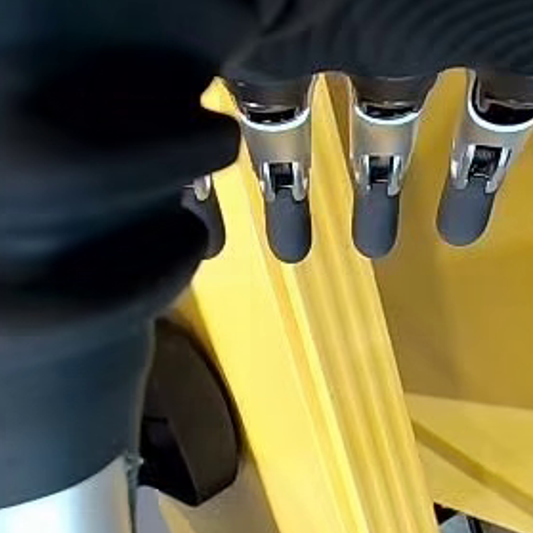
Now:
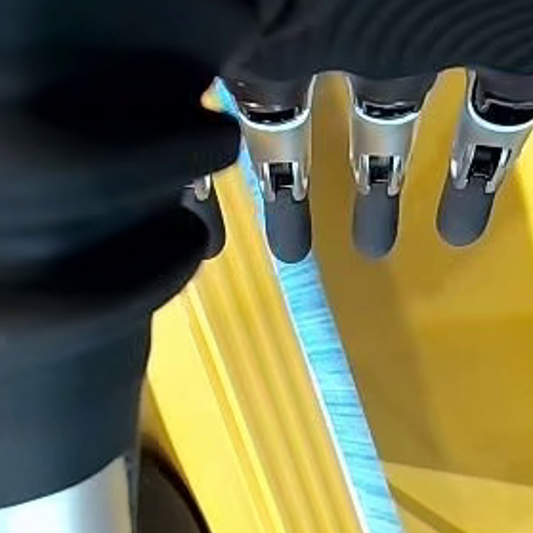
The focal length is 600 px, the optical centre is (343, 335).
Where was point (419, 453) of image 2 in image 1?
[437, 383]
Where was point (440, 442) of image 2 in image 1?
[460, 371]
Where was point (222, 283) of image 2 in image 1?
hidden
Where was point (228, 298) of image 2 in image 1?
hidden
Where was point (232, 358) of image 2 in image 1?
hidden
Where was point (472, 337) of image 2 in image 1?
[505, 257]
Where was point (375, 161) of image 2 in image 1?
on the gripper
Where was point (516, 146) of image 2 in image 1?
on the gripper
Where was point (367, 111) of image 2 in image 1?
on the gripper
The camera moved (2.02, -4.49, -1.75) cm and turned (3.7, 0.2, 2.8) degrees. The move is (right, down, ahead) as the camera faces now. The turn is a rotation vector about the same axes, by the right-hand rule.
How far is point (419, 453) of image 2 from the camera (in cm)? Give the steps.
Match in image 1: (437, 383)
Lens distortion: small
Corrected for the turn = (437, 383) rotated by (-3.7, -0.2, -2.8) degrees = (439, 418)
Shift in y = 418 - 453 = -35 px
Pixels from centre = 418 - 335 = 83 px
Depth = (focal length · move down - pixels from centre · move ahead) / shift = (600 · (-4.49) - 83 · (-1.75)) / (-35) = (-2694 - (-145.25)) / (-35) = -2548.75 / (-35) = 72.8 cm
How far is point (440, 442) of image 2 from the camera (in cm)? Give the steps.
Match in image 1: (460, 371)
Lens distortion: small
Corrected for the turn = (460, 371) rotated by (-3.7, -0.2, -2.8) degrees = (461, 404)
Shift in y = 404 - 442 = -38 px
Pixels from centre = 404 - 335 = 69 px
Depth = (focal length · move down - pixels from centre · move ahead) / shift = (600 · (-4.49) - 69 · (-1.75)) / (-38) = (-2694 - (-120.75)) / (-38) = -2573.25 / (-38) = 67.7 cm
